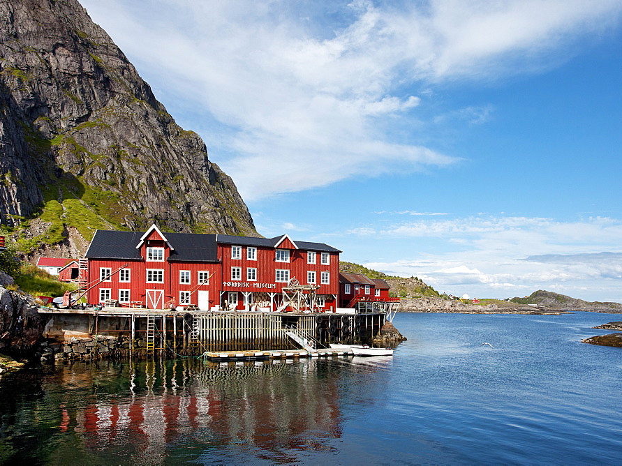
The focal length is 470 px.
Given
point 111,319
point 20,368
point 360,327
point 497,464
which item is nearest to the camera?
point 497,464

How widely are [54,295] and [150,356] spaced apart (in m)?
21.0

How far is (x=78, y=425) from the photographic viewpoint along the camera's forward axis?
27.3 meters

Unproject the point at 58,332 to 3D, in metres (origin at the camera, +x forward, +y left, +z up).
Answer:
(50.17, 26.65, -10.52)

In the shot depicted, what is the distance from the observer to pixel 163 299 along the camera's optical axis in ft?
198

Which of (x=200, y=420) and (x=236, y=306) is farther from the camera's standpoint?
(x=236, y=306)

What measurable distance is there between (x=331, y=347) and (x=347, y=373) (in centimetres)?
1408

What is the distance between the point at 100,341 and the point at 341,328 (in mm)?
31370

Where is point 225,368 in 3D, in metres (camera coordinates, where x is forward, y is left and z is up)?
(47.05, 8.48, -13.55)

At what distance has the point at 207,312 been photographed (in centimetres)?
5563

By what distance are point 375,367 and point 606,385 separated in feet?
71.6

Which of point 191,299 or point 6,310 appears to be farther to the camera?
point 191,299

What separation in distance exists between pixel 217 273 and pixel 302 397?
30.8 metres

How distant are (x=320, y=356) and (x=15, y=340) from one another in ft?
103

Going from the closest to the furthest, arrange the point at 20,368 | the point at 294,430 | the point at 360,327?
the point at 294,430 → the point at 20,368 → the point at 360,327

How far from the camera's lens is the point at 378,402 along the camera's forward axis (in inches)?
1388

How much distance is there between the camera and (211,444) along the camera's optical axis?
81.4ft

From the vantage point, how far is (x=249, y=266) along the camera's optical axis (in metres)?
64.8

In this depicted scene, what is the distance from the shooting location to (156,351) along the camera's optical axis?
5276 centimetres

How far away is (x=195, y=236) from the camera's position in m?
66.5

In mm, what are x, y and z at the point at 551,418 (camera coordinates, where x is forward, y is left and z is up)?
(31470, -16238, -12544)

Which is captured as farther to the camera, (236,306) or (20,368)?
(236,306)

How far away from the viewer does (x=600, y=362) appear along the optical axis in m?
58.4
